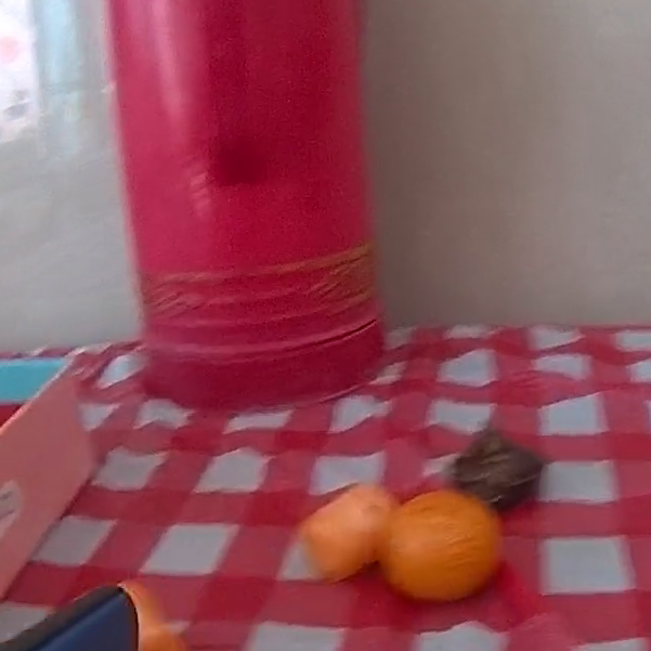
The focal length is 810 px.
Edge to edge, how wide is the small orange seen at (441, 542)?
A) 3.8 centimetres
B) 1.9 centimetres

A

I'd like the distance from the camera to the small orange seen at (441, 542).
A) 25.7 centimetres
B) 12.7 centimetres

A

